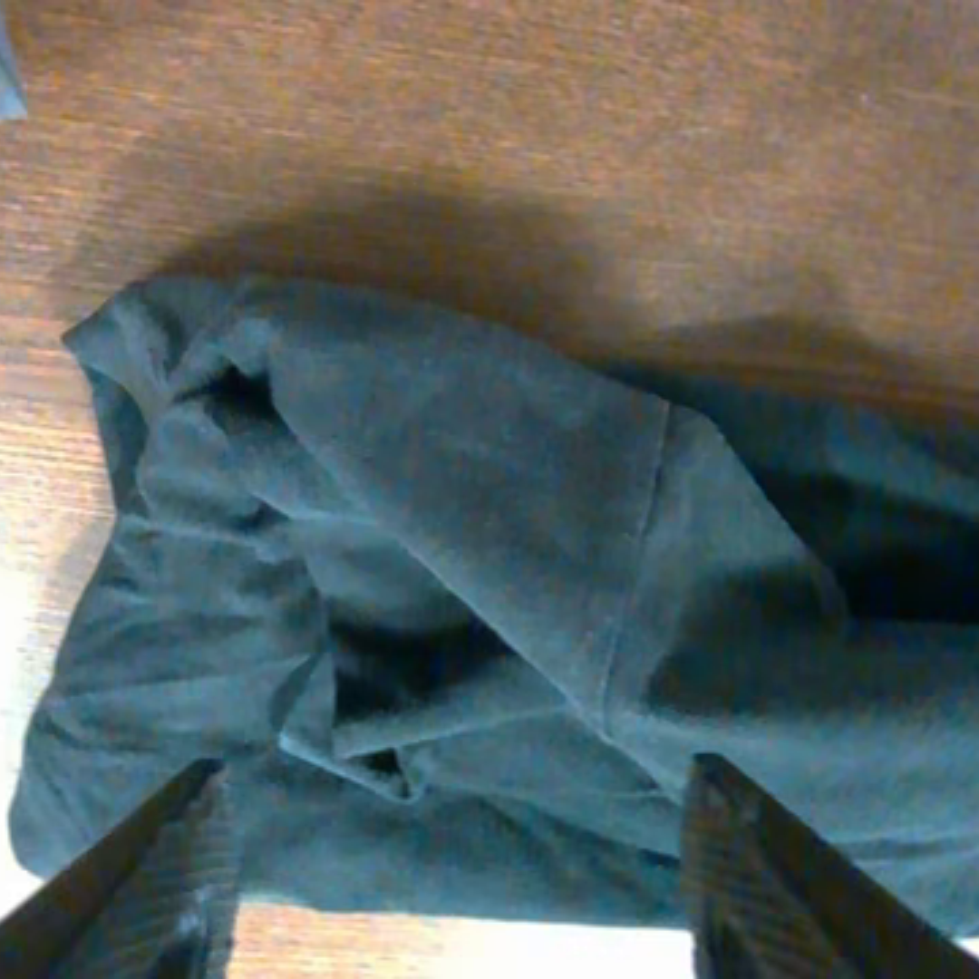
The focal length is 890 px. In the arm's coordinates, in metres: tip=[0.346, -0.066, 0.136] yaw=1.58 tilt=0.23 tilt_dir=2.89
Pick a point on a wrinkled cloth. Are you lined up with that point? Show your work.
Wrinkled cloth: pixel (496, 575)
Going straight down, the gripper lands at: (437, 561)
Gap right in the image ≈ 0.012 m
Gap up in the image ≈ -0.002 m
Image right, in the arm's axes = (cos(yaw), sin(yaw)) = (cos(1.58), sin(1.58)) = (-0.009, 1.000)
Image up, in the arm's axes = (-sin(yaw), cos(yaw)) = (-1.000, -0.009)
Move = gap right * image right + gap up * image up = 0.012 * (-0.009, 1.000) + (-0.002) * (-1.000, -0.009) = (0.002, 0.012) m
Goal = tip + move = (0.346, -0.066) + (0.002, 0.012) = (0.348, -0.054) m
Distance to move = sqrt(0.002^2 + 0.012^2) = 0.012 m
Lined up (within 0.02 m)? 0.012 < 0.02, so yes
